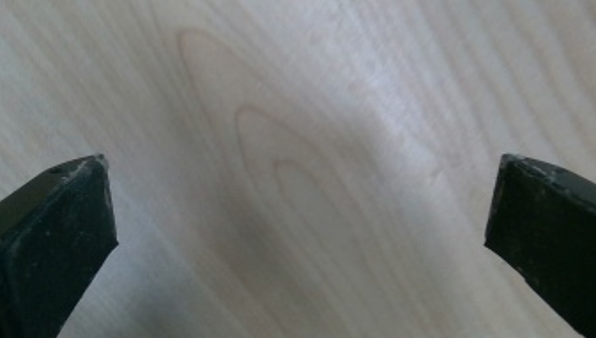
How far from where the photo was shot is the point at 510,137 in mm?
136

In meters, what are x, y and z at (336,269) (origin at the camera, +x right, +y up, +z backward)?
(0.014, -0.036, -0.140)

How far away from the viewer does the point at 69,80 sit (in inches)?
4.52

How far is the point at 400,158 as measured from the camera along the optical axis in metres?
0.134

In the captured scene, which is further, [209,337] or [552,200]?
[209,337]

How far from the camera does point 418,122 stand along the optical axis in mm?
131

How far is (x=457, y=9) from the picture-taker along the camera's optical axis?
0.125m

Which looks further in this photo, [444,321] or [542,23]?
[444,321]

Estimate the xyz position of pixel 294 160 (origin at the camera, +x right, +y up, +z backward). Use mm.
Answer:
(-1, 3, -130)

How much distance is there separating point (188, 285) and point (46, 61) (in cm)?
8.7

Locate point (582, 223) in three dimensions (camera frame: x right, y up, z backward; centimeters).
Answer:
(4.7, -0.9, -6.6)

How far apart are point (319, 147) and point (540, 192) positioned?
0.225ft

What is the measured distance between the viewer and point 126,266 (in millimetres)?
131

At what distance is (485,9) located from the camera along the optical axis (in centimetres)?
12.6

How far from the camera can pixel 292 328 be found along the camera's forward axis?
14.3 centimetres

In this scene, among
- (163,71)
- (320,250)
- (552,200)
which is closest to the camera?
(552,200)

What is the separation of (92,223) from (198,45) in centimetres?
6.5

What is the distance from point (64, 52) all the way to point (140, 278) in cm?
7.9

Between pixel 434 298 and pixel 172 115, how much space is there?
0.115 m

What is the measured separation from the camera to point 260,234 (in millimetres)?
134

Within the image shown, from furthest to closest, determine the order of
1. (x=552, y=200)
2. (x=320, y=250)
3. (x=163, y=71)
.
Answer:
(x=320, y=250) → (x=163, y=71) → (x=552, y=200)

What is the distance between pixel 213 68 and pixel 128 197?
51 millimetres
